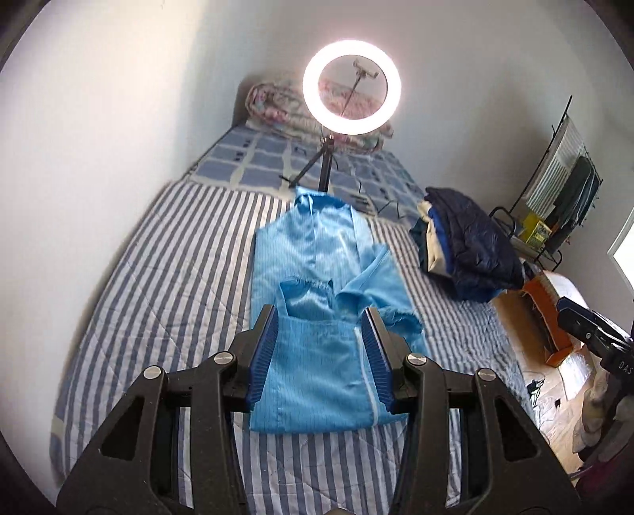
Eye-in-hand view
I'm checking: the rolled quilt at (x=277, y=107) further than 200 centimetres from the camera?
No.
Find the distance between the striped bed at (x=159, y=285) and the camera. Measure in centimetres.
35.4
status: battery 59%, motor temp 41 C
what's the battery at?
The battery is at 59%.
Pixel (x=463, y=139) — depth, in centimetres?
155.1
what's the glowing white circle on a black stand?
It's a ring light on a small tripod.
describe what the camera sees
Two black gripper jaws point toward a shiny light blue garment laid on a striped bed, with a lit ring light behind it, a pile of dark clothing to the right and a drying rack by the wall.
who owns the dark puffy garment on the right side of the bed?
Can't tell from the photo.
